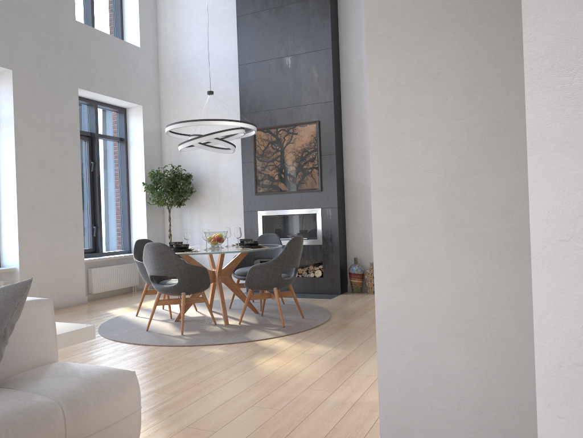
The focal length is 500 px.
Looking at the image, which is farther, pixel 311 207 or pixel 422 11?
pixel 311 207

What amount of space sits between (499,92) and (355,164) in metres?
5.24

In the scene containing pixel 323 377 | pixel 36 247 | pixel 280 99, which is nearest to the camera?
pixel 323 377

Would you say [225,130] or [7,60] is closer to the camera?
[225,130]

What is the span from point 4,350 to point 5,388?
0.50 ft

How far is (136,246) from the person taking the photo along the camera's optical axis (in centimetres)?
593

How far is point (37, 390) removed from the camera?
2.01 m

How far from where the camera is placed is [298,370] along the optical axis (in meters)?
3.55

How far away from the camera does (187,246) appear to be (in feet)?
16.8

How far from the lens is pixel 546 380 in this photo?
2.48 feet

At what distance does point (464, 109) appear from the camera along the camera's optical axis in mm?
2010

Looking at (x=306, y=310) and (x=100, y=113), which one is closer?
(x=306, y=310)

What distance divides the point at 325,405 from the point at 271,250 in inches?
142

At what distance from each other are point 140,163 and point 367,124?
3.75 metres

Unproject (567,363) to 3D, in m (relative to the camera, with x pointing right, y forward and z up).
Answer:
(0.39, 0.72, -0.21)

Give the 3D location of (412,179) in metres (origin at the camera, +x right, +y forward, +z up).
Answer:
(0.50, 2.10, 0.16)

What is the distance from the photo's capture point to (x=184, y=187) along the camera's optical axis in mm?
8194

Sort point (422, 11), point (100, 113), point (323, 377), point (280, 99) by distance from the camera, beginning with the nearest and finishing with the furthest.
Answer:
point (422, 11) → point (323, 377) → point (280, 99) → point (100, 113)

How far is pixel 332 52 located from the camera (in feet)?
23.0

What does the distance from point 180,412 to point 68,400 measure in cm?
99

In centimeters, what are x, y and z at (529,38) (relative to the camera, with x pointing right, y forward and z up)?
(36, 77, 27)

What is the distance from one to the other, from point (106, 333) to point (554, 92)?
493 centimetres

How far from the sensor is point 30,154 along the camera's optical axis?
6327 mm
